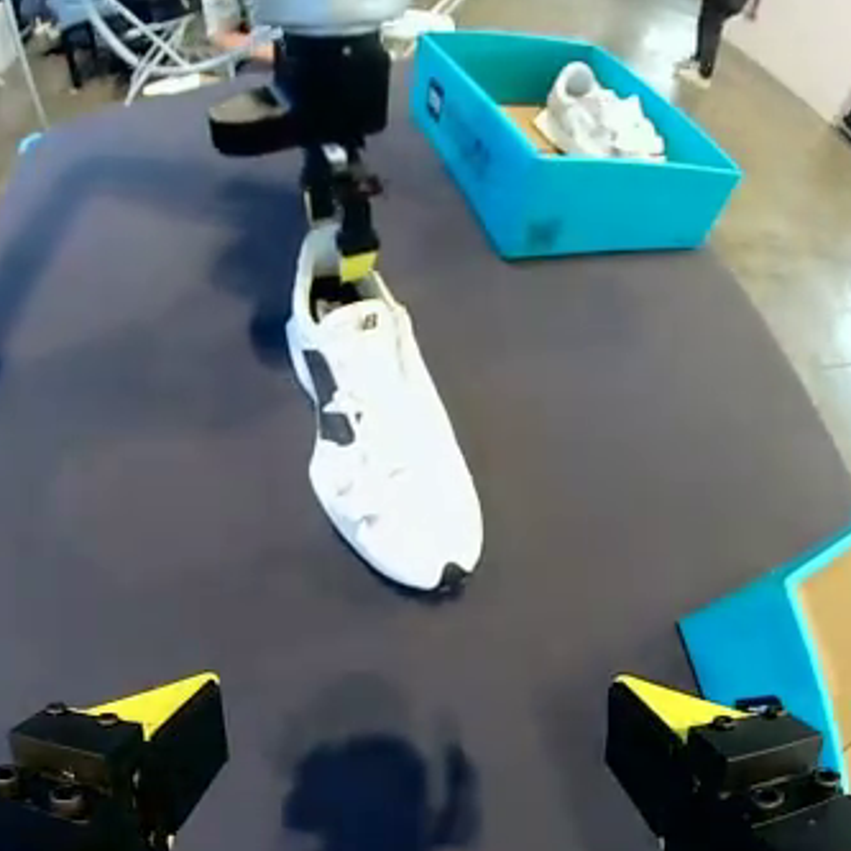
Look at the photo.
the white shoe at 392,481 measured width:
91 millimeters
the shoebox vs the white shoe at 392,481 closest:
the white shoe
